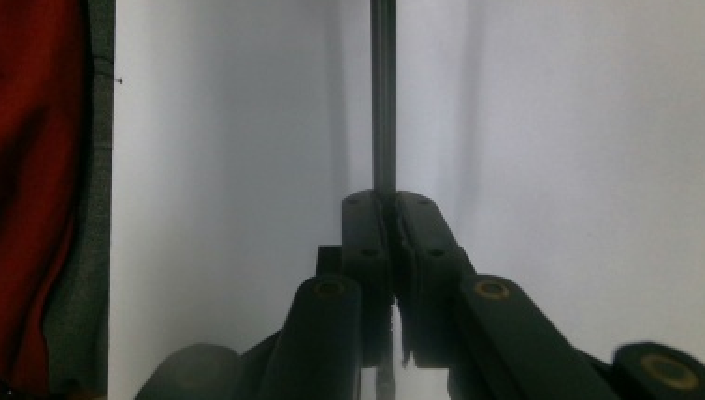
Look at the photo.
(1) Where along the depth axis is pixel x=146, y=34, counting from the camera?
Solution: I'd say 5.9 inches.
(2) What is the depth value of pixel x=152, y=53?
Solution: That's 5.9 inches.
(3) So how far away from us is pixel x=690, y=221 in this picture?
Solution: Pixel x=690, y=221 sits about 5.8 inches away.
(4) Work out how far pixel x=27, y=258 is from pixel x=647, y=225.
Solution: roughly 11.2 inches
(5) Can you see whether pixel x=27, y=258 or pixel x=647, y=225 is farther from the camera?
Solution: The farther one is pixel x=27, y=258.
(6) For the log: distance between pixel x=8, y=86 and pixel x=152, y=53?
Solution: About 3.7 inches apart.
